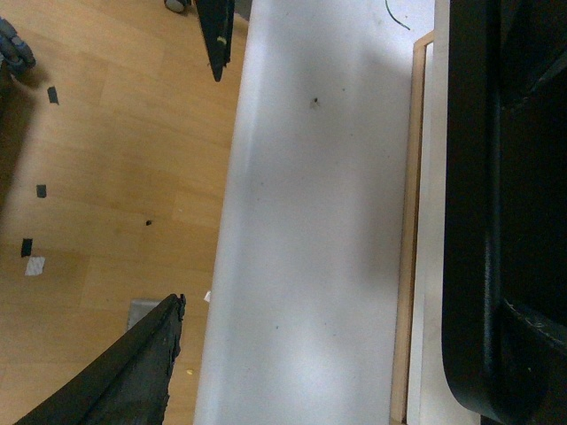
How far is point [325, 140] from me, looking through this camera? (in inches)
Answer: Approximately 11.2 inches
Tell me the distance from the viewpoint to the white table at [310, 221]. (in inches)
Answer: Approximately 10.6 inches
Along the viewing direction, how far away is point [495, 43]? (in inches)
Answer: Approximately 4.0 inches
